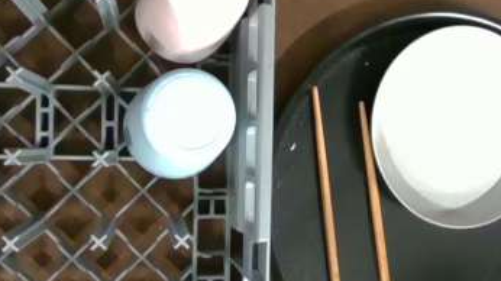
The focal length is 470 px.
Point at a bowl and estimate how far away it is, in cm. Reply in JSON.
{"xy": [461, 106], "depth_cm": 45.1}
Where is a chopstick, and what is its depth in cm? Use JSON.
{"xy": [316, 102], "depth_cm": 41.8}
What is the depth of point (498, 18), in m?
0.466
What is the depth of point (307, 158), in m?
0.421
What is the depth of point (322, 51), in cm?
42.8
